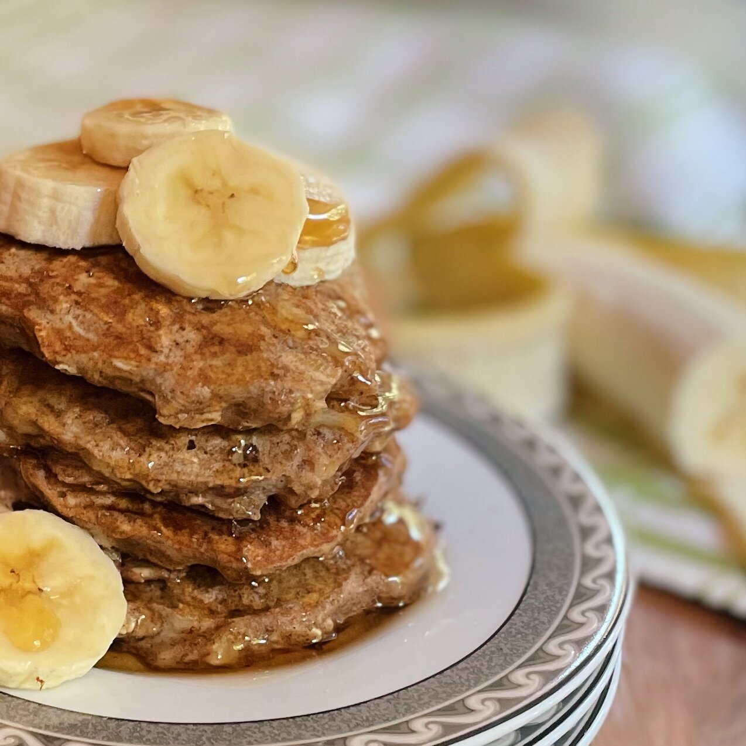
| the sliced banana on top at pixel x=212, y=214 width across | 3 cm. |
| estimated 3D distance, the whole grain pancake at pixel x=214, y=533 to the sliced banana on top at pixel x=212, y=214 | 6 cm. |
